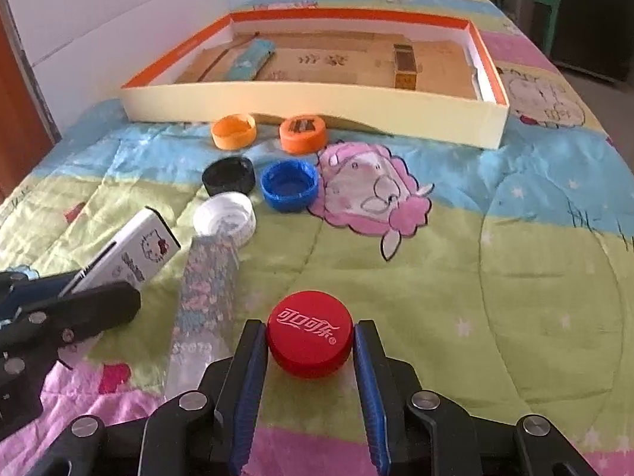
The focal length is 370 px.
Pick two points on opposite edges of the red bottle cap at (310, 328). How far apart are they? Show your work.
Actual size: about 3.1 cm
Edges: (310, 290), (310, 379)
Size in the image = 379 - 290 = 89 px
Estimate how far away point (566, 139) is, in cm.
22.9
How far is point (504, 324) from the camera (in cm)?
13.8
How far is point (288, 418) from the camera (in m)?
0.121
